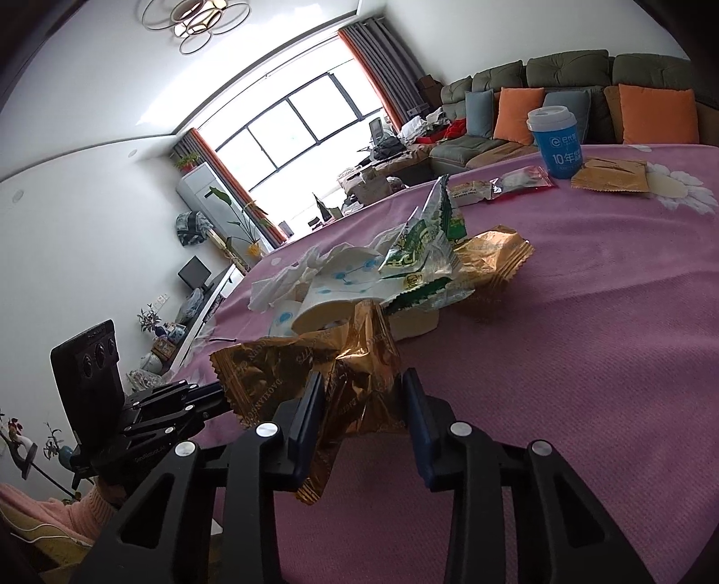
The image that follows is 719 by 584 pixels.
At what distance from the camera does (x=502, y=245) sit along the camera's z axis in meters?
0.13

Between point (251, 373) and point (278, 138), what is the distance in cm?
511.5

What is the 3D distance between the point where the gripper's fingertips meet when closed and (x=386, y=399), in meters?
0.02

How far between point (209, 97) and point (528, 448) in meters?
3.88

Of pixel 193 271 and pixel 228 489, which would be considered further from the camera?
pixel 193 271

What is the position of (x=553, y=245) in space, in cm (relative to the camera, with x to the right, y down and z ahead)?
(13.5, -4.7, 15.7)

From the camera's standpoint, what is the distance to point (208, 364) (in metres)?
0.31

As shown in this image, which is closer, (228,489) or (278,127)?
(228,489)

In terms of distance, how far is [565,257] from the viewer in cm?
14.3

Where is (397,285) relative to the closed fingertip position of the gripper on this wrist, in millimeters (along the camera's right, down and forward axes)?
(18, -50, 20)

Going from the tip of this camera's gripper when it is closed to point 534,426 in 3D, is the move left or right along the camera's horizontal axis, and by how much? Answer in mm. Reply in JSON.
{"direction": "right", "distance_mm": 73}

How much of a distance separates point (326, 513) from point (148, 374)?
6.505ft

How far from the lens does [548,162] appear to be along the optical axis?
20.6 centimetres

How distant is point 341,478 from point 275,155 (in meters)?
5.17

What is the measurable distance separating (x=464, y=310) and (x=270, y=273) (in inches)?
13.75

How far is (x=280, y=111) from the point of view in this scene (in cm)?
364.9

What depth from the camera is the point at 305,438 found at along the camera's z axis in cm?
7.9

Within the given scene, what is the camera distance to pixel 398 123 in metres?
2.86

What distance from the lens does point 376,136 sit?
285.8 cm

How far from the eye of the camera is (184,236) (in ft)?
8.39

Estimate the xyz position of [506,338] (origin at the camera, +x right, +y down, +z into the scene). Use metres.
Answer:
(0.077, 0.015, 0.133)

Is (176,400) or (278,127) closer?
(176,400)

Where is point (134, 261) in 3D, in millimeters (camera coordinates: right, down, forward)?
(-2041, -444, 1813)

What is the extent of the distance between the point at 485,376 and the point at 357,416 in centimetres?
6.7

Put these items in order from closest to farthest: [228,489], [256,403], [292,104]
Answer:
[228,489] < [256,403] < [292,104]

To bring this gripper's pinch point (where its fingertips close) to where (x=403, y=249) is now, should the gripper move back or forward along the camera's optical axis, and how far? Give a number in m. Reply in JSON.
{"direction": "forward", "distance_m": 0.028}

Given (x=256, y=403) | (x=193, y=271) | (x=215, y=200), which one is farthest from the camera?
(x=215, y=200)
